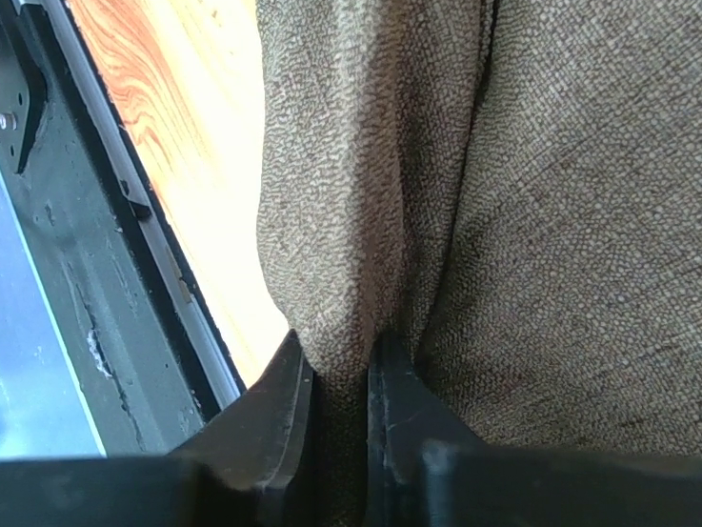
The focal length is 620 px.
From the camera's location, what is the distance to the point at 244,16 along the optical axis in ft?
0.590

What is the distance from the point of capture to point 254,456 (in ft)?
0.247

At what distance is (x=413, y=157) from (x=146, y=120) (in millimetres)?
148

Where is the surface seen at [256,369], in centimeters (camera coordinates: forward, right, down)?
(20.9, -3.2, 3.6)

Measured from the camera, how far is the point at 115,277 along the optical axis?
28.6 centimetres

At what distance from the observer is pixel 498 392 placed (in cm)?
13.2

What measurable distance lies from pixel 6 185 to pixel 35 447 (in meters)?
0.204

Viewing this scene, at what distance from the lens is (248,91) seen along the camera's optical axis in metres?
0.185

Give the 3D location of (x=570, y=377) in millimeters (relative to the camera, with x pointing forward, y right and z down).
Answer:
(120, 43, 22)

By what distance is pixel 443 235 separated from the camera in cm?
13.4

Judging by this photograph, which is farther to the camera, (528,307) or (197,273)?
(197,273)

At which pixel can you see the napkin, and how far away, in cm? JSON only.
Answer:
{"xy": [653, 219], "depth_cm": 10.5}

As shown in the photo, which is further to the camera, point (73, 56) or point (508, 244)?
point (73, 56)

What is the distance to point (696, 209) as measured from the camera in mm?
99

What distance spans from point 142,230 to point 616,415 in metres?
0.228

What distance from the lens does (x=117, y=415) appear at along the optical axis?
30.6 cm

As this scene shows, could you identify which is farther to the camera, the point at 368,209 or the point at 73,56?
the point at 73,56

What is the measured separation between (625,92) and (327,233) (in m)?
0.058
